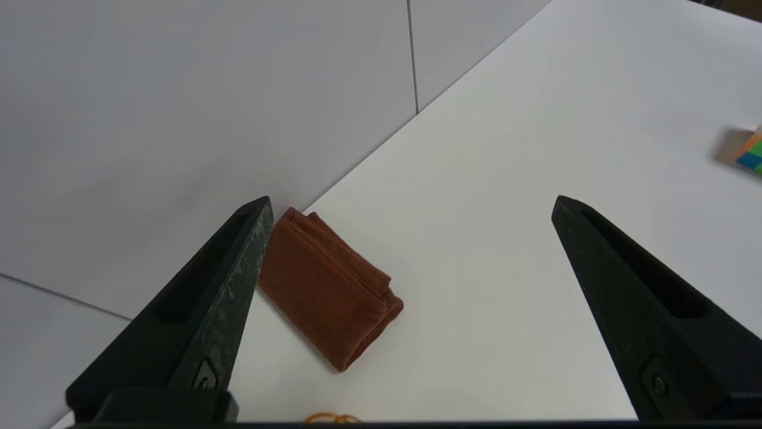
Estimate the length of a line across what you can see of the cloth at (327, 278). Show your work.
Physical size ~ 9.4 cm
Endpoints: (288, 319), (354, 251)
Size in pixels = sqrt((354 - 288)**2 + (319 - 251)**2) = 95 px
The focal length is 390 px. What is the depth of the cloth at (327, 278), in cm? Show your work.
Distance = focal length * physical size / size in pixels = 390 * 9.4 / 95 = 38.6 cm
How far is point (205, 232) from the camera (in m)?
0.377
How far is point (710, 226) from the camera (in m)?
0.388
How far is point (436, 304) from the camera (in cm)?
39.1
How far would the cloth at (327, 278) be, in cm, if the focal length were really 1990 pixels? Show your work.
Distance = focal length * physical size / size in pixels = 1990 * 9.4 / 95 = 196.9 cm
